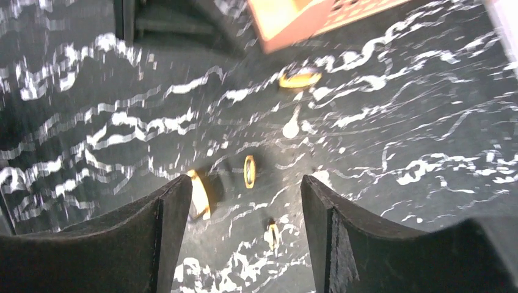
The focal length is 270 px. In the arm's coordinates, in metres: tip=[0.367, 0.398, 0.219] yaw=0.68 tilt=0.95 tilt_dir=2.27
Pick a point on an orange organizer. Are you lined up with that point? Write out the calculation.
Orange organizer: at (290, 21)
Where the gripper would land, going straight down: (256, 174)
Error right in the image: about 0.040 m
Error up in the image: about 0.167 m
Image right, in the arm's axes = (cos(yaw), sin(yaw)) = (cos(0.68), sin(0.68)) = (0.778, 0.629)
Image up, in the arm's axes = (-sin(yaw), cos(yaw)) = (-0.629, 0.778)
Move = error right * image right + error up * image up = 0.040 * (0.778, 0.629) + 0.167 * (-0.629, 0.778) = (-0.074, 0.155) m
New position = tip + move = (0.367, 0.398) + (-0.074, 0.155) = (0.293, 0.553) m
Length of the move = sqrt((-0.074)^2 + 0.155^2) = 0.172 m
Lined up (within 0.02 m)? 0.172 >= 0.02, so no
